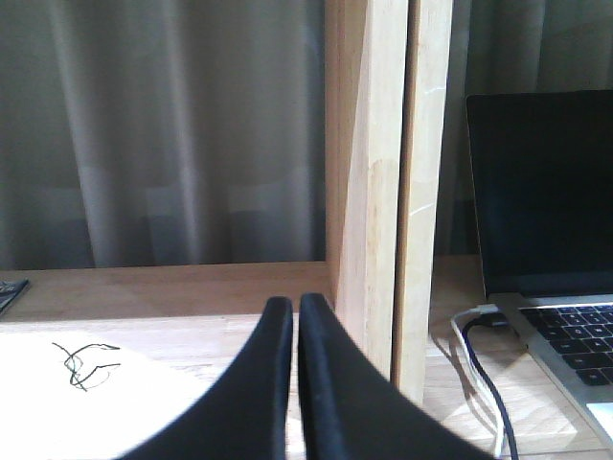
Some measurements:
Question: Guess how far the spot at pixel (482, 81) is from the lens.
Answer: ~61.4 centimeters

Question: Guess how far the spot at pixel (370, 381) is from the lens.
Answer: ~7.9 centimeters

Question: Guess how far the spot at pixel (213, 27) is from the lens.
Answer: ~57.7 centimeters

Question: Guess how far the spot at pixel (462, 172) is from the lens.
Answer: ~60.1 centimeters

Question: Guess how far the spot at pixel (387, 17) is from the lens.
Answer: ~24.2 centimeters

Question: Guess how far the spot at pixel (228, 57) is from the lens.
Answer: ~59.0 centimeters

